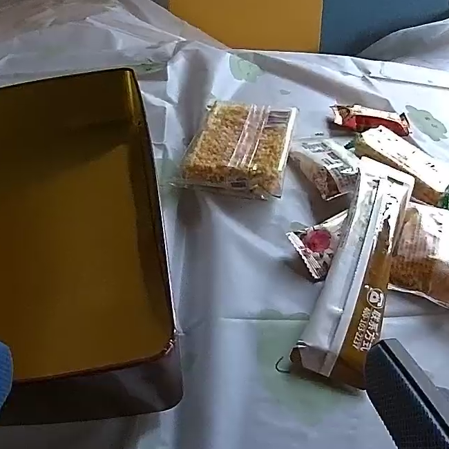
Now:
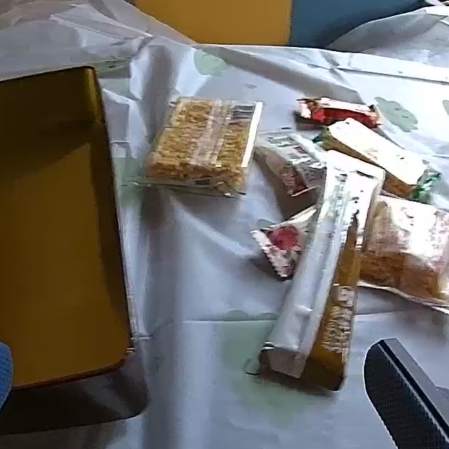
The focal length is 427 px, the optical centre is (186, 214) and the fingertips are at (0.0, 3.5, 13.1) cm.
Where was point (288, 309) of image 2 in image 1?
[320, 309]
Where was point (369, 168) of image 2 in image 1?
[400, 175]
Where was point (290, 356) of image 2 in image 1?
[321, 355]
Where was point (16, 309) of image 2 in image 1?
[48, 303]
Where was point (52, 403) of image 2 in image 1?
[79, 394]
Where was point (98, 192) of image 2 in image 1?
[136, 191]
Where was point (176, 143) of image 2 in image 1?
[213, 146]
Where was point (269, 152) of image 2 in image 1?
[303, 157]
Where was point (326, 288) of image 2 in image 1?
[357, 290]
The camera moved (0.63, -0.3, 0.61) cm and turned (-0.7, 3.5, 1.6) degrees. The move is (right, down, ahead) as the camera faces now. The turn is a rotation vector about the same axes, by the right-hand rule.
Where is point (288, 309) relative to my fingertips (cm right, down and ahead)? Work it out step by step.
Same point in image 1: (320, 309)
Lens distortion: too large to triangulate
Depth ≈ 20.9 cm
Right of the camera ≈ 5.2 cm
Down from the camera ≈ 4.8 cm
Offset = (right, down, depth) - fingertips = (5.2, 4.8, 20.9) - (0.0, 3.5, 13.1) = (5.2, 1.3, 7.8) cm
Is that point where the fingertips would close? no
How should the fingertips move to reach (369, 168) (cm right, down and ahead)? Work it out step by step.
Same point in image 1: (400, 175)
Lens distortion: too large to triangulate
Depth ≈ 28.7 cm
Right of the camera ≈ 13.2 cm
Down from the camera ≈ -3.3 cm
Offset = (right, down, depth) - fingertips = (13.2, -3.3, 28.7) - (0.0, 3.5, 13.1) = (13.2, -6.8, 15.6) cm
Is that point where the fingertips would close? no
